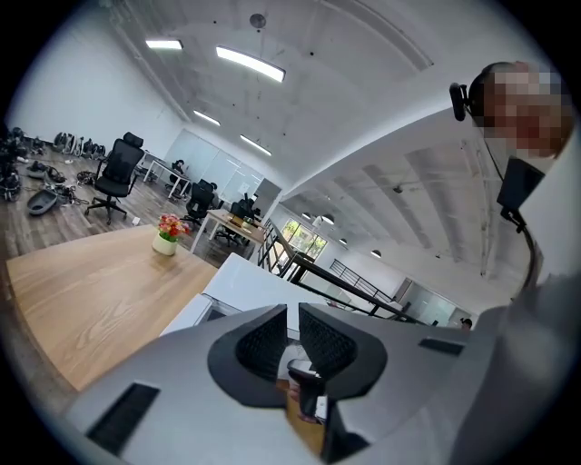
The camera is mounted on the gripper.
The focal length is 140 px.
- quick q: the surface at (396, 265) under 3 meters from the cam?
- nope
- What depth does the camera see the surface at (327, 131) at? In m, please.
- 2.586 meters
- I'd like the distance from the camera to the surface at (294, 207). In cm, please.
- 605.3 centimeters
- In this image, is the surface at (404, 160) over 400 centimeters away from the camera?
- nope
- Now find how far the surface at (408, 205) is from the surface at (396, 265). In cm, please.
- 312.8 centimeters
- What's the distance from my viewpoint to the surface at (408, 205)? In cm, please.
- 291.8 centimeters
